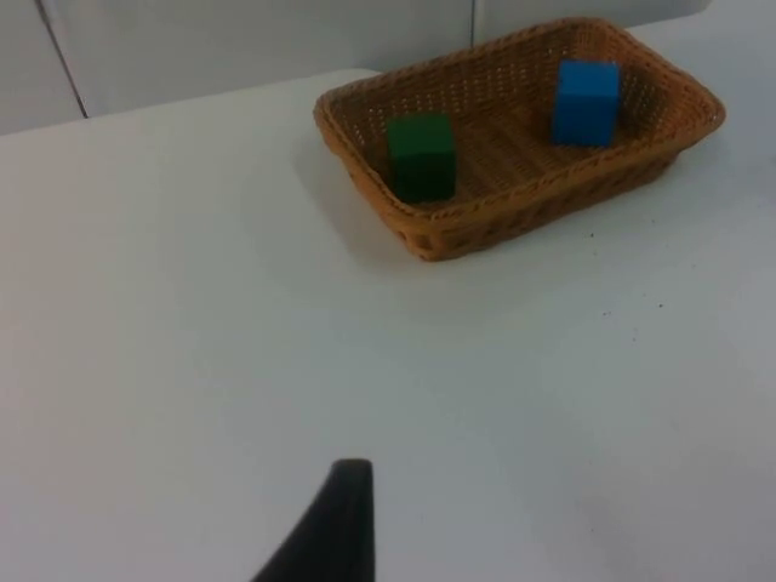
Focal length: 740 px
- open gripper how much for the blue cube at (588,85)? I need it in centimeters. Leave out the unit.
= 4.8
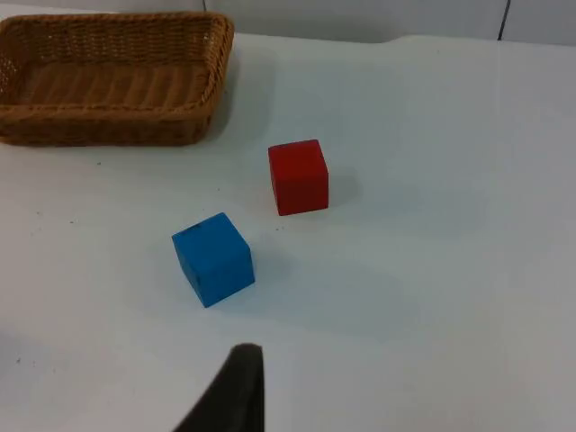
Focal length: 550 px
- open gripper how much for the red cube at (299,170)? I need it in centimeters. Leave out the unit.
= 5.1
